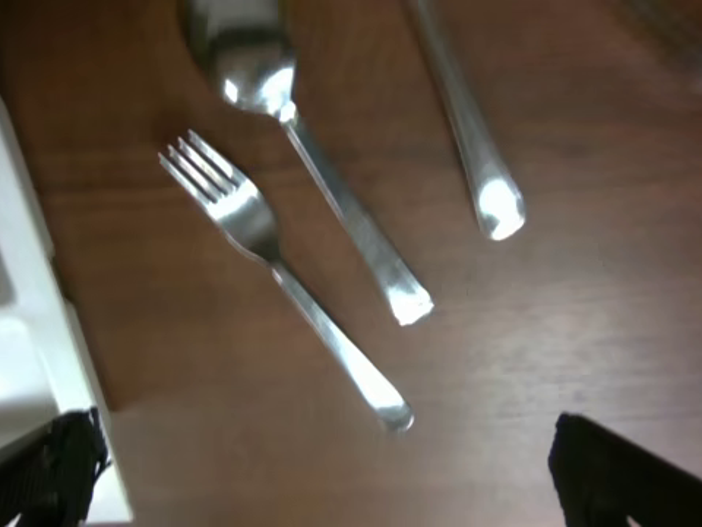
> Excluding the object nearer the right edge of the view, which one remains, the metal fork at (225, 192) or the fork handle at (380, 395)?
The metal fork.
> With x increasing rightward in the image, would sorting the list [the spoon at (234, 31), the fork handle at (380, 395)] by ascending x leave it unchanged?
Yes.
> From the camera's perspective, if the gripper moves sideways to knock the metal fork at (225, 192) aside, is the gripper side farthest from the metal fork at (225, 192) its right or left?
Right.
